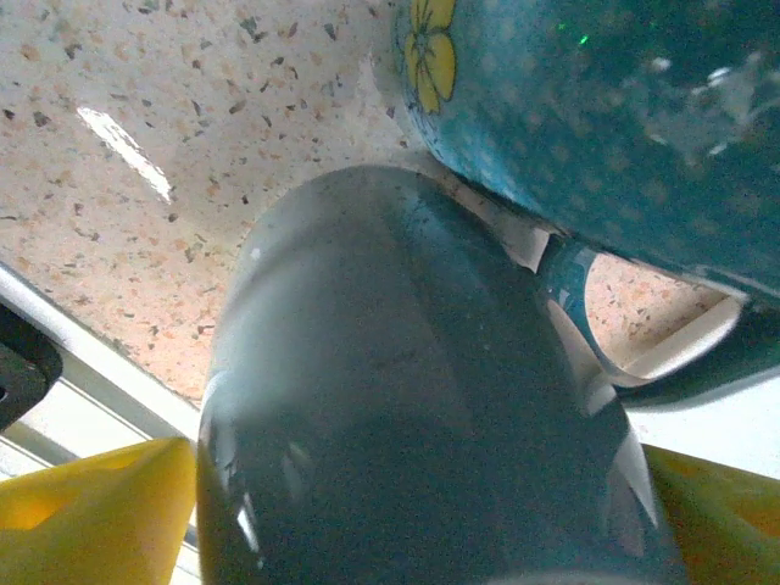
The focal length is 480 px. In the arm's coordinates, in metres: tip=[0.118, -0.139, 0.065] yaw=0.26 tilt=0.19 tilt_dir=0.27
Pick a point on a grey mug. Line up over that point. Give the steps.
Grey mug: at (402, 366)
Where the gripper would land: (361, 321)
Error right in the picture: about -0.002 m
Error up in the picture: about 0.033 m (measured in the arm's xy plane; from this camera angle, the point appears below the landing spot)
Picture right, in the arm's axes = (cos(yaw), sin(yaw)) = (cos(0.26), sin(0.26)) = (0.966, 0.257)
Picture up, in the arm's axes = (-sin(yaw), cos(yaw)) = (-0.257, 0.966)
Move = error right * picture right + error up * picture up = -0.002 * (0.966, 0.257) + 0.033 * (-0.257, 0.966) = (-0.010, 0.031) m
Target = tip + move = (0.118, -0.139) + (-0.010, 0.031) = (0.108, -0.108) m
Length of the move = sqrt((-0.010)^2 + 0.031^2) = 0.033 m
Lined up to begin with (within 0.02 m)? 0.033 >= 0.02, so no
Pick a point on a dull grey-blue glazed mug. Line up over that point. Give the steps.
Dull grey-blue glazed mug: at (402, 402)
Where the gripper would land: (361, 321)
Error right in the picture: about -0.002 m
Error up in the picture: about 0.031 m (measured in the arm's xy plane; from this camera angle, the point appears below the landing spot)
Picture right, in the arm's axes = (cos(yaw), sin(yaw)) = (cos(0.26), sin(0.26)) = (0.966, 0.257)
Picture up, in the arm's axes = (-sin(yaw), cos(yaw)) = (-0.257, 0.966)
Move = error right * picture right + error up * picture up = -0.002 * (0.966, 0.257) + 0.031 * (-0.257, 0.966) = (-0.010, 0.029) m
Target = tip + move = (0.118, -0.139) + (-0.010, 0.029) = (0.108, -0.110) m
Length of the move = sqrt((-0.010)^2 + 0.029^2) = 0.031 m
Lined up to begin with (within 0.02 m)? 0.031 >= 0.02, so no
